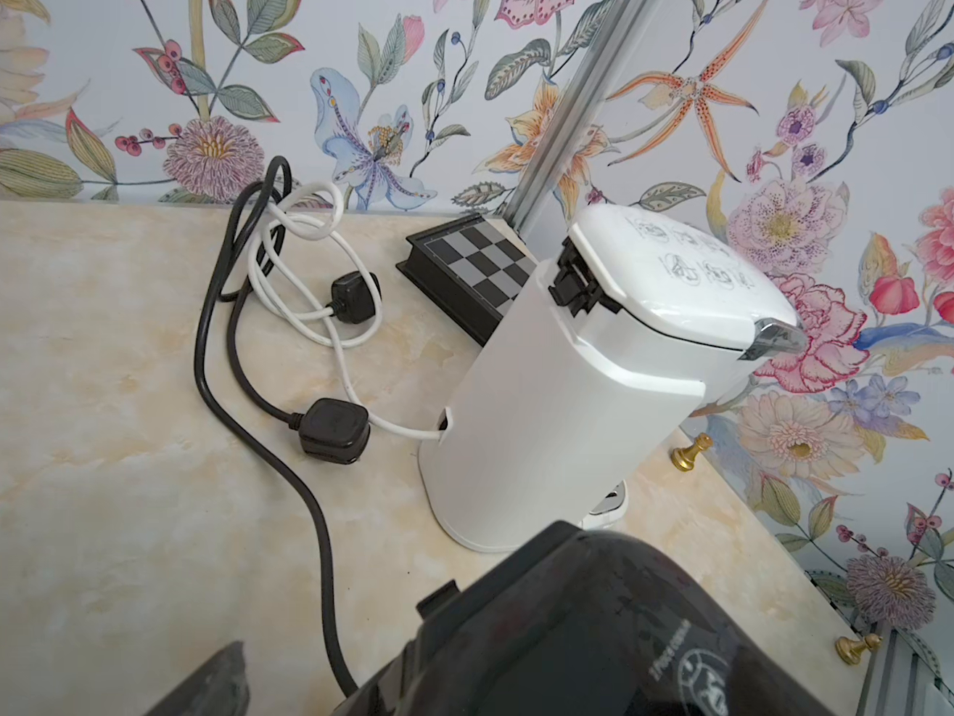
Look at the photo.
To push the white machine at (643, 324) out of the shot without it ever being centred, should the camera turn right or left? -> left
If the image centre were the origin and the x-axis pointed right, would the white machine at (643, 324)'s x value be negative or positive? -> positive
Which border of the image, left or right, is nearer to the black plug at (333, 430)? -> left
